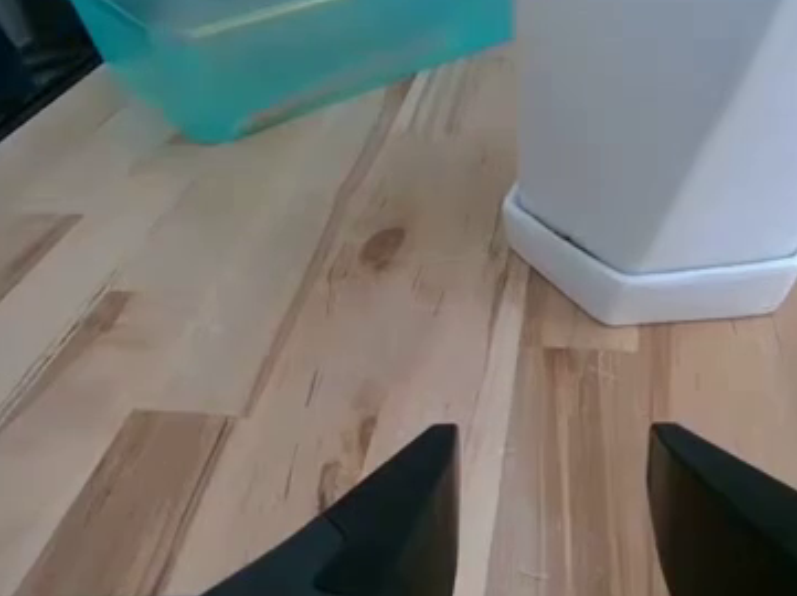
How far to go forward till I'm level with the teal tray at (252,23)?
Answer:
About 12.0 inches along the axis.
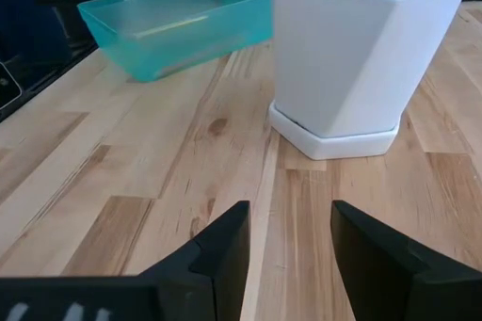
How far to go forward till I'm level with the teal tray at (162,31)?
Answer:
About 12.0 inches along the axis.
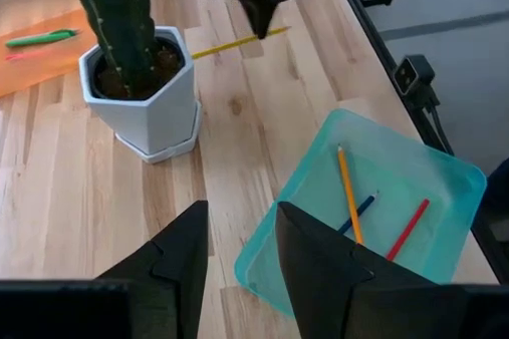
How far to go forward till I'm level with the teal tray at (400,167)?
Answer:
About 12.2 inches along the axis.
